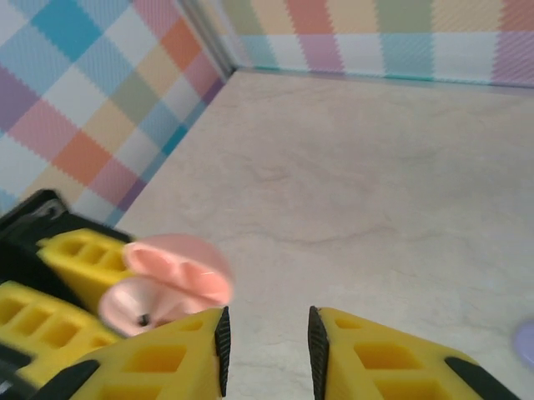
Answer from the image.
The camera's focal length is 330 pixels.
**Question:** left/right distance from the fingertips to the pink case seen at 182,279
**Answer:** 3.3cm to the left

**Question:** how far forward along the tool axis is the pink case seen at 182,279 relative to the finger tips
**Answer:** 3.4cm

